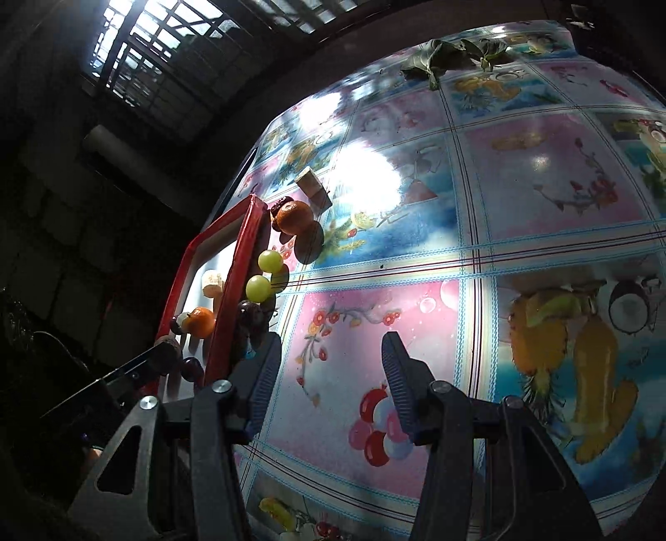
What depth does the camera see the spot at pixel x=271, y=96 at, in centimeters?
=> 120 centimeters.
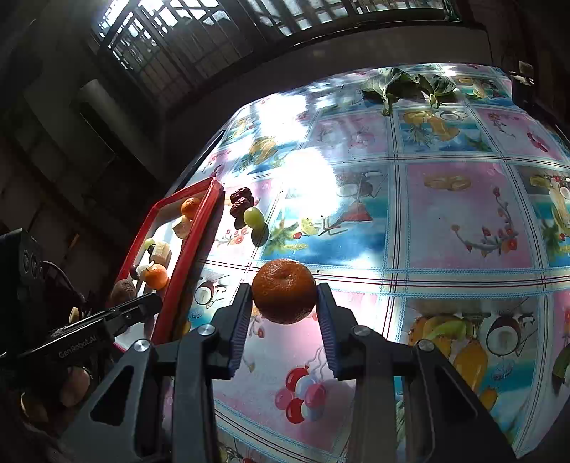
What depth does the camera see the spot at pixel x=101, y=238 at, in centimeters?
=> 142 centimeters.
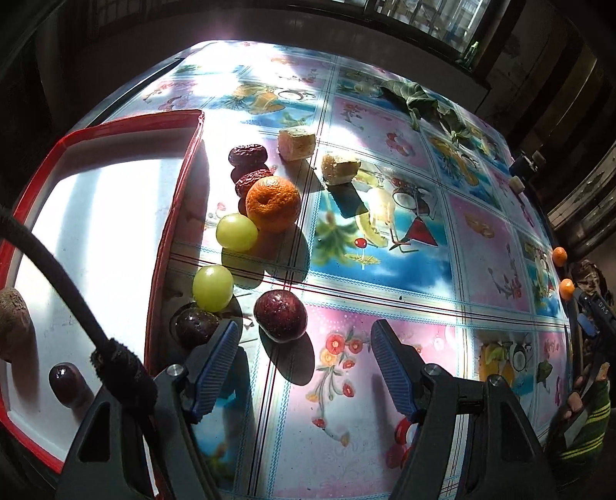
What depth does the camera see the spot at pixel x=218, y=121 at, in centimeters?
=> 21 centimeters.
